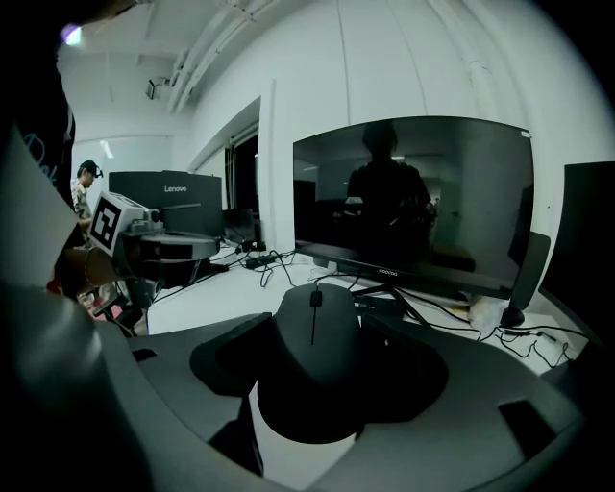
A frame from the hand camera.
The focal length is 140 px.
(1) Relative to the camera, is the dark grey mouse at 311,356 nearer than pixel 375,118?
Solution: Yes.
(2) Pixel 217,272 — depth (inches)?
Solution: 21.6
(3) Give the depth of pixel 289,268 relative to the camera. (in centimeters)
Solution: 60.1
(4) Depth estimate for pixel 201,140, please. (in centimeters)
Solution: 132.9
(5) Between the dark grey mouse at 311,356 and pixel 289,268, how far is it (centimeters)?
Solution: 54.9
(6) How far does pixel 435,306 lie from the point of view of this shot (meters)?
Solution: 0.321
